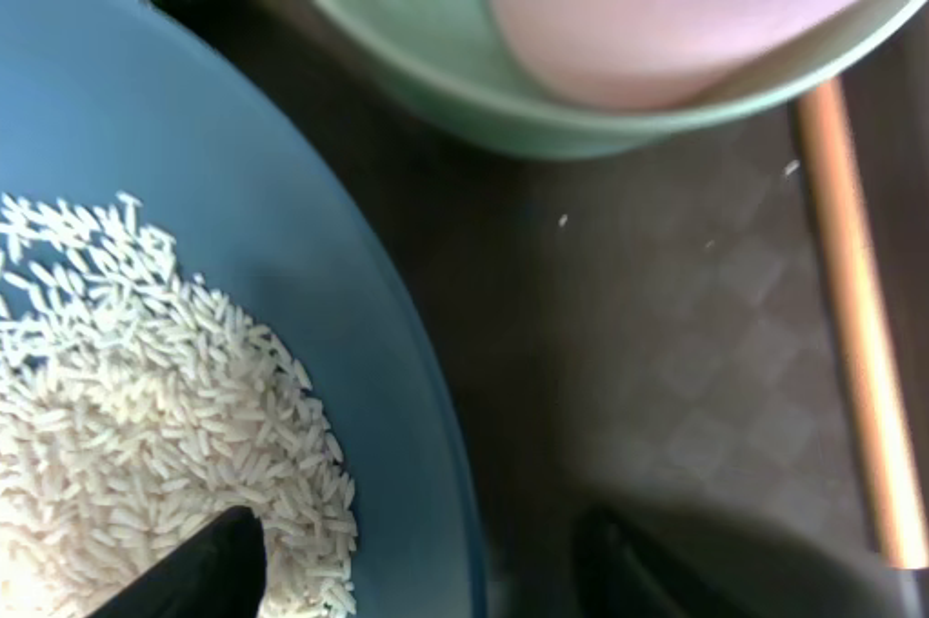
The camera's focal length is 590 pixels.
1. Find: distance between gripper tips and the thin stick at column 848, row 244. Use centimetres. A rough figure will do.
Right now, the thin stick at column 848, row 244 is 11 centimetres from the gripper tips.
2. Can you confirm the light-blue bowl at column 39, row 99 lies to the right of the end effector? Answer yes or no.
no
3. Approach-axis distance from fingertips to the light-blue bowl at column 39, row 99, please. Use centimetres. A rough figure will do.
The remaining forward travel before the fingers are even with the light-blue bowl at column 39, row 99 is 4 centimetres.
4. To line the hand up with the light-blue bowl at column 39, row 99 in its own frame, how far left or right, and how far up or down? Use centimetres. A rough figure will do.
In the tool frame, pointing the fingers straight at the light-blue bowl at column 39, row 99 calls for a shift of 7 centimetres left and 6 centimetres up.
